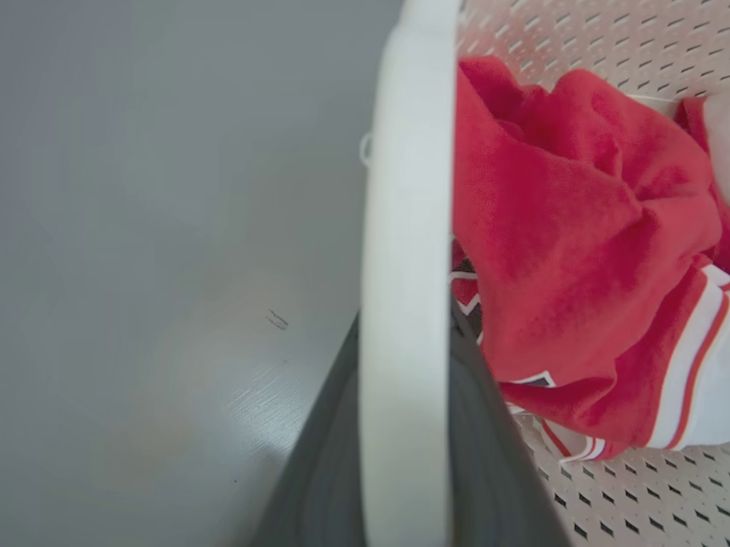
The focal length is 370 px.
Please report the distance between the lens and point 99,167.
21.7 centimetres.

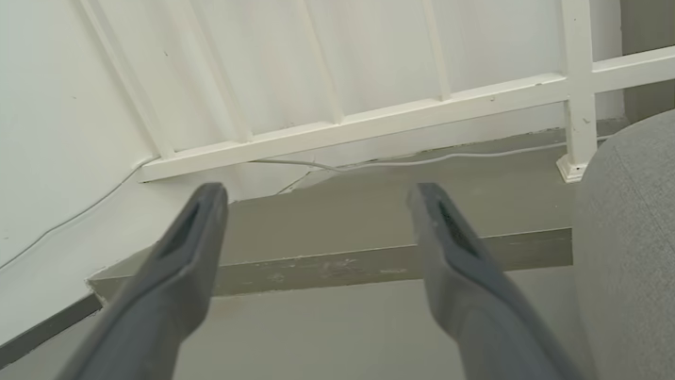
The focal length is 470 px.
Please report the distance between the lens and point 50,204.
89.8 centimetres.

